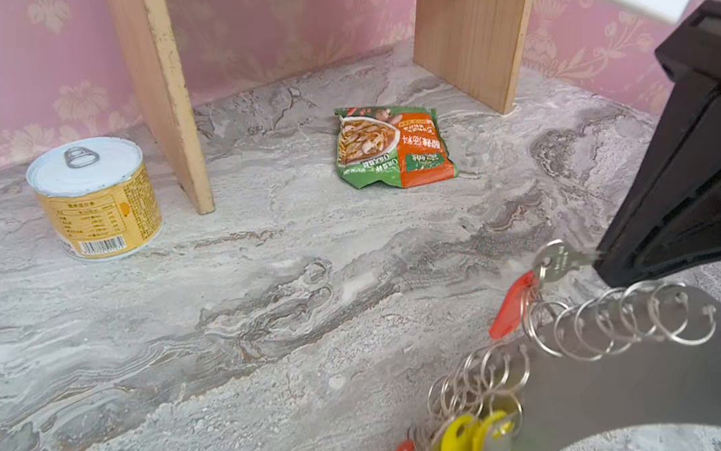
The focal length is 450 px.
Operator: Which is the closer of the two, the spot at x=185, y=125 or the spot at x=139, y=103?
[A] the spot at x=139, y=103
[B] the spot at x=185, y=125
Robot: [B]
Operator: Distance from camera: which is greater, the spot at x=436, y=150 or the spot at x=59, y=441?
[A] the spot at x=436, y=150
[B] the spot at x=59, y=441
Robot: [A]
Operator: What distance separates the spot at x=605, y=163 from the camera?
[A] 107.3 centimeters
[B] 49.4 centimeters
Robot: [B]
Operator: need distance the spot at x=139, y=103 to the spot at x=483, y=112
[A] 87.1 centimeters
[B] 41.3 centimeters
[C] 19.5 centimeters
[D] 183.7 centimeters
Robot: [B]
